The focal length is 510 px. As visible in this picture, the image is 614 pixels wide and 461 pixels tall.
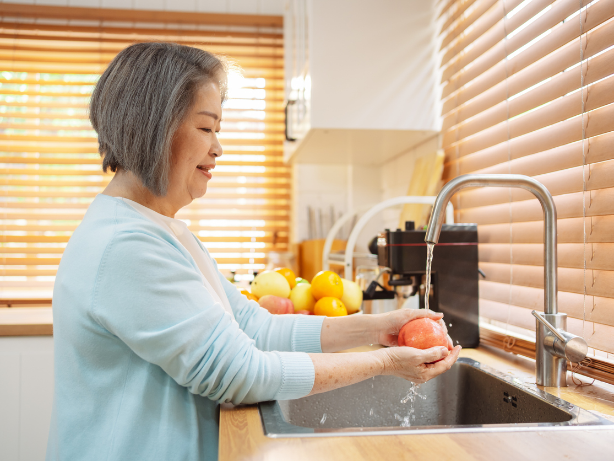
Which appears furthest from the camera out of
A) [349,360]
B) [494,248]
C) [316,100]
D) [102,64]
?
[102,64]

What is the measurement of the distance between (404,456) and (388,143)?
1509mm

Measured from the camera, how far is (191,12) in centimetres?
284

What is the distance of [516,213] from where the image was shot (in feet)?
4.19

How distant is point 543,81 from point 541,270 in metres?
0.44

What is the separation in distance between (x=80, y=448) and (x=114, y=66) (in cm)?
62

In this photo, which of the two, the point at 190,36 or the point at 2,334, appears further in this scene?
the point at 190,36

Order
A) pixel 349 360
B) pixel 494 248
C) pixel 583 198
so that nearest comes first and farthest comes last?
pixel 349 360, pixel 583 198, pixel 494 248

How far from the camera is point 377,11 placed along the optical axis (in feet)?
5.60

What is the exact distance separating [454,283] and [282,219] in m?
1.70

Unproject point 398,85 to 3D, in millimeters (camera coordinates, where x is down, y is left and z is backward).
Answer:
(-490, -309, -1710)

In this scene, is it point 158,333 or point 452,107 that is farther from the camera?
point 452,107

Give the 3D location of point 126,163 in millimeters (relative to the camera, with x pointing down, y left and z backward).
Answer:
(-114, 306, -856)

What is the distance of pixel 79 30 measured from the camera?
9.14 ft

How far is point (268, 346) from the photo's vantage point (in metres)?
1.08

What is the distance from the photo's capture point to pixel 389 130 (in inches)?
68.7

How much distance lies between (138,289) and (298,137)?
1.47m

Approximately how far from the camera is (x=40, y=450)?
1.82m

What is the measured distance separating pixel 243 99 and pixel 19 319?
162cm

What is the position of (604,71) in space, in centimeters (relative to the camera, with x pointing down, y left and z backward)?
(-30, -56, -96)

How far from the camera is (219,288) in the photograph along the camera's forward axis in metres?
0.99

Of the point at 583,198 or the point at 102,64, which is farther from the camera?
the point at 102,64

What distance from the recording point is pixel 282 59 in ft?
9.54
